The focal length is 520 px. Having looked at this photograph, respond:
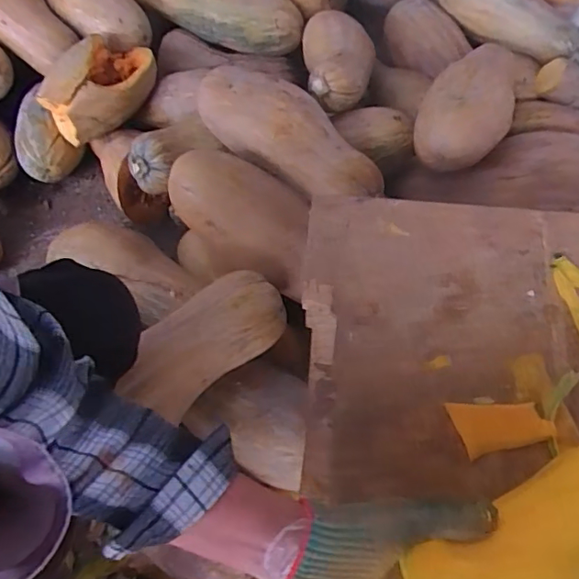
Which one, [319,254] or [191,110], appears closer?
[319,254]

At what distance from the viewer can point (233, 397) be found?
0.660 metres

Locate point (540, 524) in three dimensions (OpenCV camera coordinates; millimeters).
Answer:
(153, 143, 319)

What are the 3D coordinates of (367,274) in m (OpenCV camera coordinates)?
(0.075, -0.014, 0.506)

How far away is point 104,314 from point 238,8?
710mm

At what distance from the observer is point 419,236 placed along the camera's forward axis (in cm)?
52.3

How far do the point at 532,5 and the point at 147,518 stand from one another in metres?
1.027

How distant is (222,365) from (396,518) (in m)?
0.336

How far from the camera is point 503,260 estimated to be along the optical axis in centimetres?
50.9

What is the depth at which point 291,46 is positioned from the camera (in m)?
0.988

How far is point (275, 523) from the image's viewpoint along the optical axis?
0.351 meters

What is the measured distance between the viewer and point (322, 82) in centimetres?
77.6

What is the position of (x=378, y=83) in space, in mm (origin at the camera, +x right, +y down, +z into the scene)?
(161, -372, 944)

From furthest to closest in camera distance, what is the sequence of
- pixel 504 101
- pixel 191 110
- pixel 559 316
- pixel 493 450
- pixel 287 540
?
pixel 191 110, pixel 504 101, pixel 559 316, pixel 493 450, pixel 287 540

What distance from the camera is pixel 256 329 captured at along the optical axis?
0.645 meters

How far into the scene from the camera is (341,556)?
33.2 cm

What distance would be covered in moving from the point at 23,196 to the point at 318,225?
2.389 feet

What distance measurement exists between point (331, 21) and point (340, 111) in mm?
225

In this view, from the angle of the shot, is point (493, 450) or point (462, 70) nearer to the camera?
point (493, 450)

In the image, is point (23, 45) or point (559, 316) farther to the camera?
point (23, 45)

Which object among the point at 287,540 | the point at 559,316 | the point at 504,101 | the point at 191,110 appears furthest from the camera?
the point at 191,110

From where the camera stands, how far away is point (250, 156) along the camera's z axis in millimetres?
773

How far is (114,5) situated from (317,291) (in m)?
0.735
